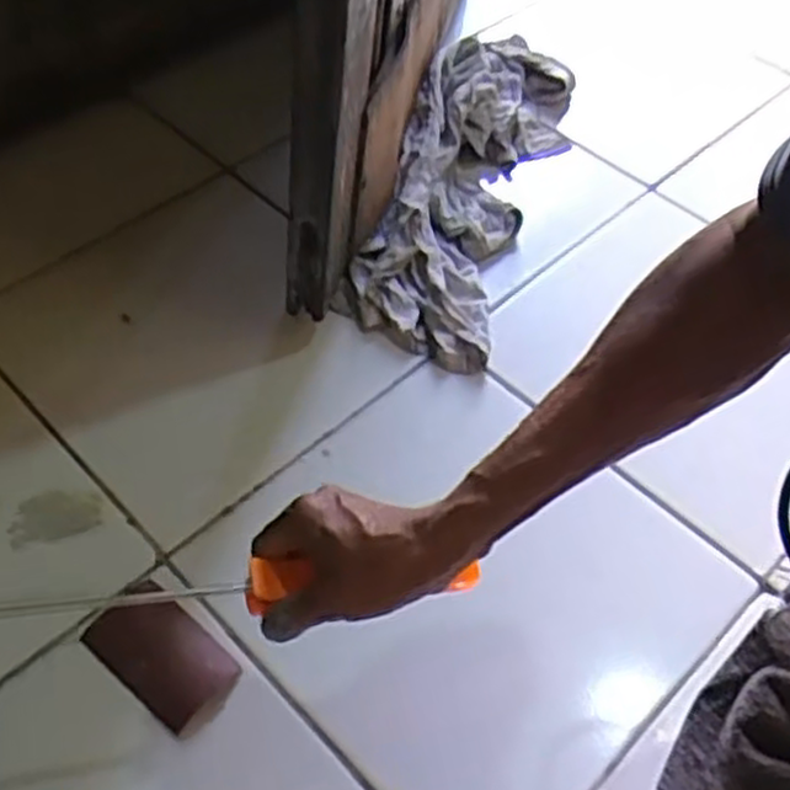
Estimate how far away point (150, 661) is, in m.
0.632
